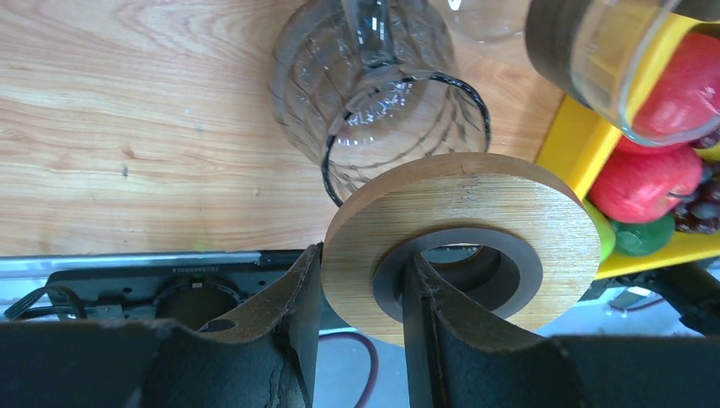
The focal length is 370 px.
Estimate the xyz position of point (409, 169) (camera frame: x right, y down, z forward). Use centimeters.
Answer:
(1.3, -1.2, 11.3)

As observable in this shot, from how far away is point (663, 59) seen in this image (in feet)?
0.657

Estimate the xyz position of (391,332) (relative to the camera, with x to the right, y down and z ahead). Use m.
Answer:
(0.011, 0.053, 0.154)

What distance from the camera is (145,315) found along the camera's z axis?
30.5 cm

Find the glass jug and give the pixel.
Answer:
(374, 93)

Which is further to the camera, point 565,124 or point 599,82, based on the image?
point 565,124

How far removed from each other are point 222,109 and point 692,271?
0.599 metres

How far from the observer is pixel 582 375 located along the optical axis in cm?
3.2

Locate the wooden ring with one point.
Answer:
(510, 212)

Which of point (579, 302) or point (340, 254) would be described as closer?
point (340, 254)

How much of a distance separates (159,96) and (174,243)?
11.8cm

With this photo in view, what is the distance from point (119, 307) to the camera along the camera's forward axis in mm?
295

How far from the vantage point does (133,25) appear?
180mm

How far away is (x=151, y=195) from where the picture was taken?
0.804 ft

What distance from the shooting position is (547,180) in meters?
0.111

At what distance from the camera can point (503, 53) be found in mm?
242

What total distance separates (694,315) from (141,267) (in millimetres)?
618

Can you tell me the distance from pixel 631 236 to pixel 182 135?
0.377 meters

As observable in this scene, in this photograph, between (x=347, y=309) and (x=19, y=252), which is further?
(x=19, y=252)
